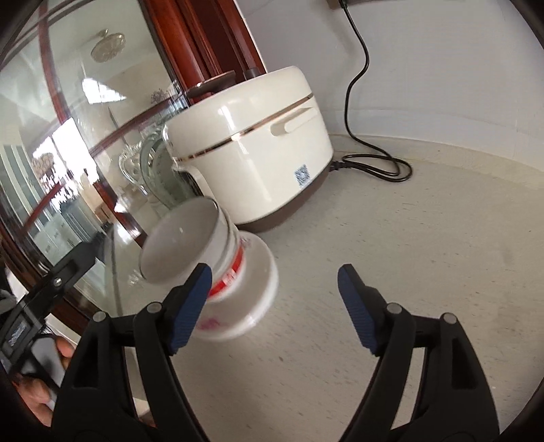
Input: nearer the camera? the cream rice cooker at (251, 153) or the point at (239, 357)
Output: The point at (239, 357) is the nearer one.
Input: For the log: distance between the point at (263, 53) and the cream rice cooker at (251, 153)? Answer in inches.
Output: They're about 13.4 in apart.
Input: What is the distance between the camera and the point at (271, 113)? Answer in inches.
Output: I'd say 9.3 in.
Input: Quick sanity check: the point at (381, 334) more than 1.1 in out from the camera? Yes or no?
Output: yes
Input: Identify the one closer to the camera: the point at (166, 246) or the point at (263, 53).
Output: That's the point at (166, 246).
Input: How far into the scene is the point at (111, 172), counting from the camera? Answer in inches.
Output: 14.0 in, roughly.
